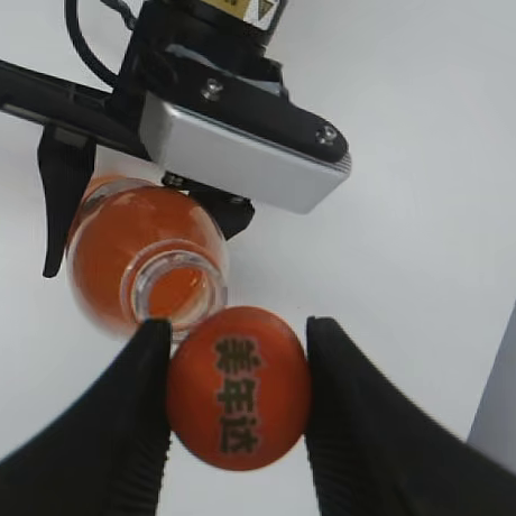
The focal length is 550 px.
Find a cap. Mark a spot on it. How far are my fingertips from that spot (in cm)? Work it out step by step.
Where the fingertips would meet: at (240, 364), depth ≈ 12.1 cm
Cap: at (238, 387), depth ≈ 9.8 cm
Ahead = object depth - fingertip depth = 9.8 - 12.1 = -2.3 cm
Right of the fingertips ≈ 0.0 cm
Down from the fingertips ≈ -0.1 cm
Straight-line distance = sqrt(ahead^2 + right^2 + down^2) = sqrt((-2.3)^2 + 0.0^2 + (-0.1)^2) = 2.3 cm
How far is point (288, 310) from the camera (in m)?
0.432
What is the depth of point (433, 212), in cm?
47.7
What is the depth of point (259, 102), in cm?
18.8
